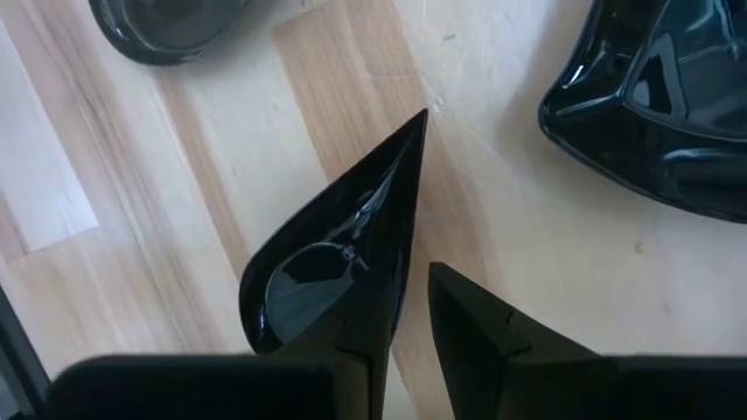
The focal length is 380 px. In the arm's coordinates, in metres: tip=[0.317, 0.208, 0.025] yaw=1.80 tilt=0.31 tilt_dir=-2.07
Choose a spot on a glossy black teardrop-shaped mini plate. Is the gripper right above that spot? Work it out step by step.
Glossy black teardrop-shaped mini plate: at (341, 244)
Going straight down, the gripper lands at: (415, 265)
Error right in the picture ≈ -0.020 m
Error up in the picture ≈ 0.008 m
Picture right, in the arm's axes = (cos(yaw), sin(yaw)) = (cos(1.80), sin(1.80)) = (-0.227, 0.974)
Picture up, in the arm's axes = (-sin(yaw), cos(yaw)) = (-0.974, -0.227)
Move = error right × picture right + error up × picture up = -0.020 × (-0.227, 0.974) + 0.008 × (-0.974, -0.227) = (-0.003, -0.021) m
Goal = tip + move = (0.317, 0.208) + (-0.003, -0.021) = (0.314, 0.187) m
Distance to move = √((-0.003)² + (-0.021)²) = 0.021 m
Lined up (within 0.02 m)? 0.021 ≥ 0.02, so no
